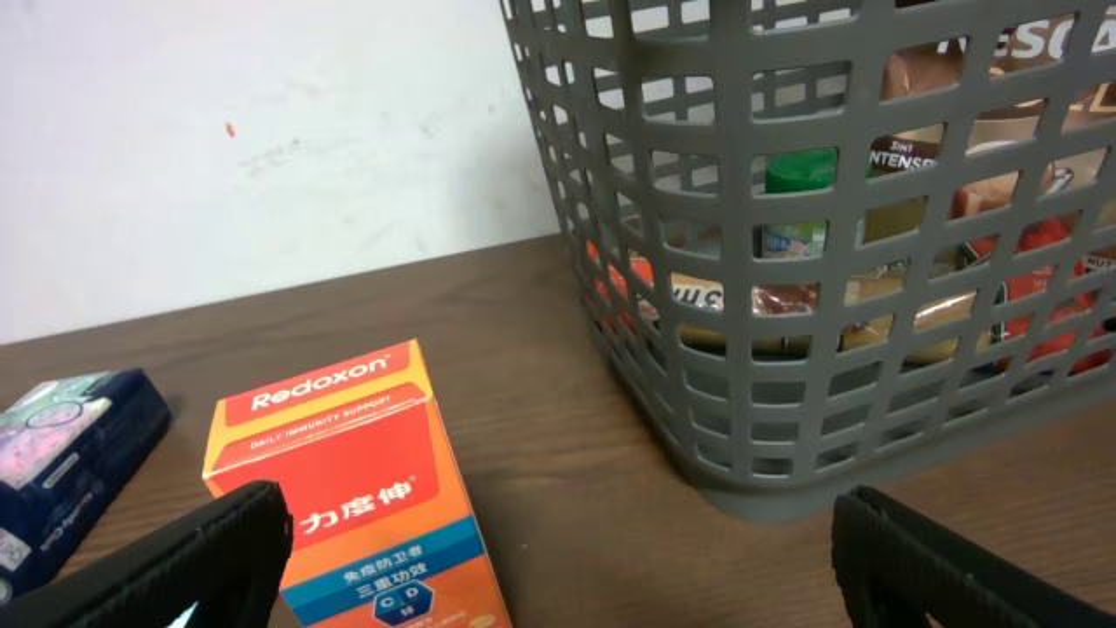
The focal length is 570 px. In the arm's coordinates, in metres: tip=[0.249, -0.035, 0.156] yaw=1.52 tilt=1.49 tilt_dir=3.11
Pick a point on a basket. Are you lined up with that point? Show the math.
Basket: pixel (862, 402)
Going straight down, the gripper lands: below the picture
Offset right in the picture ≈ 0.112 m
Offset up in the picture ≈ 0.117 m
Picture right, in the arm's axes = (cos(yaw), sin(yaw)) = (cos(1.52), sin(1.52)) = (0.051, 0.999)
Picture up, in the arm's axes = (-sin(yaw), cos(yaw)) = (-0.999, 0.051)
Move = offset right · picture right + offset up · picture up = 0.112 · (0.051, 0.999) + 0.117 · (-0.999, 0.051) = (-0.111, 0.118) m
Goal = tip + move = (0.249, -0.035) + (-0.111, 0.118) = (0.138, 0.083) m
Length of the move = √((-0.111)² + 0.118²) = 0.162 m
Lined up (within 0.02 m)? 0.162 ≥ 0.02, so no
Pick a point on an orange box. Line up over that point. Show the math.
Orange box: pixel (335, 433)
Going straight down, the gripper lands: below the picture
Offset right in the picture ≈ -0.072 m
Offset up in the picture ≈ 0.060 m
Picture right, in the arm's axes = (cos(yaw), sin(yaw)) = (cos(1.52), sin(1.52)) = (0.051, 0.999)
Picture up, in the arm's axes = (-sin(yaw), cos(yaw)) = (-0.999, 0.051)
Move = offset right · picture right + offset up · picture up = -0.072 · (0.051, 0.999) + 0.060 · (-0.999, 0.051) = (-0.064, -0.069) m
Goal = tip + move = (0.249, -0.035) + (-0.064, -0.069) = (0.185, -0.104) m
Length of the move = √((-0.064)² + (-0.069)²) = 0.094 m
Already lined up (within 0.02 m)? 0.094 ≥ 0.02, so no
